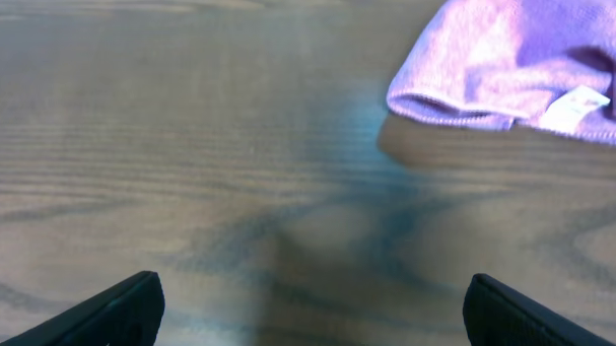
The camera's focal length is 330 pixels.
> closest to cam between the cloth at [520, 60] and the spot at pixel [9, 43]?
It looks like the cloth at [520, 60] is nearer.
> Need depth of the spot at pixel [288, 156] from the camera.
Looks like 22.6 centimeters.
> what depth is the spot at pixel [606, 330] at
The spot at pixel [606, 330] sits about 17.2 centimeters away.
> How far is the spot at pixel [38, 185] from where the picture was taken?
Estimated at 22.6 centimeters.
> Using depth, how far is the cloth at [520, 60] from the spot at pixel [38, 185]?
roughly 34.9 centimeters
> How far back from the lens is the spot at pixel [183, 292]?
Around 19.1 centimeters.
